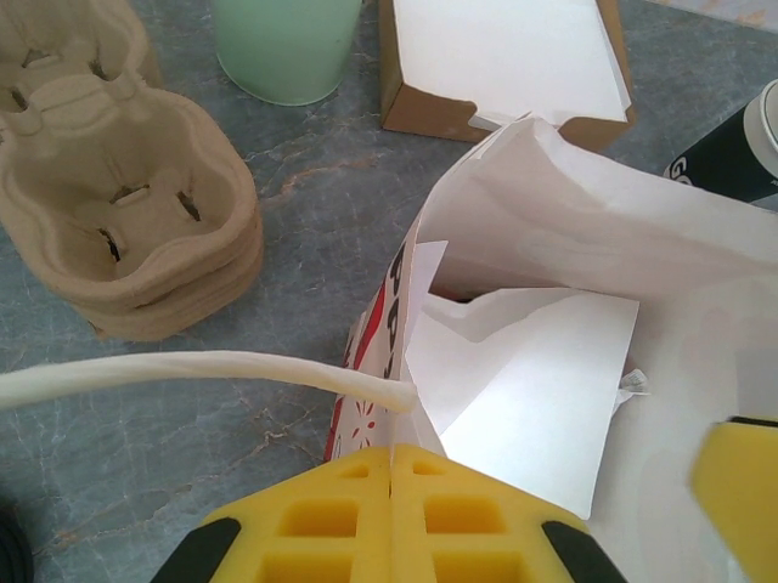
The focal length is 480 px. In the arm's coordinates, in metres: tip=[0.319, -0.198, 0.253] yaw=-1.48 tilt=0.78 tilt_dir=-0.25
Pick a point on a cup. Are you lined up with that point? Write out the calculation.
Cup: at (285, 49)
Where the gripper would land if it went straight down: (281, 439)
Offset right in the image ≈ -0.014 m
Offset up in the image ≈ 0.256 m
Image right, in the arm's axes = (cos(yaw), sin(yaw)) = (cos(-1.48), sin(-1.48)) = (0.091, -0.996)
Image up, in the arm's axes = (-sin(yaw), cos(yaw)) = (0.996, 0.091)
Move = offset right × image right + offset up × image up = -0.014 × (0.091, -0.996) + 0.256 × (0.996, 0.091) = (0.254, 0.037) m
Goal = tip + move = (0.319, -0.198) + (0.254, 0.037) = (0.573, -0.161) m
Length of the move = √(0.254² + 0.037²) = 0.257 m
Lined up (within 0.02 m)? 0.257 ≥ 0.02, so no
